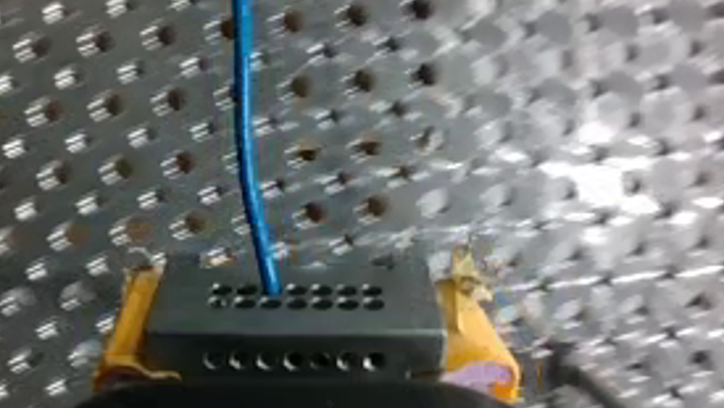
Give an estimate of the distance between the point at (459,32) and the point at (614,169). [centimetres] 6.8 centimetres or so.
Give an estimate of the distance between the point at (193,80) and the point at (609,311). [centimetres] 15.9 centimetres or so.
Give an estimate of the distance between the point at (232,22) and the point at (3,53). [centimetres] 7.6 centimetres or so.
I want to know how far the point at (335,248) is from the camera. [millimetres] Around 269 millimetres.
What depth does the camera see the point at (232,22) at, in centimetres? It's roughly 25.2 centimetres from the lens.
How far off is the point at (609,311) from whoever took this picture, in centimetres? Maybe 27.4 centimetres.
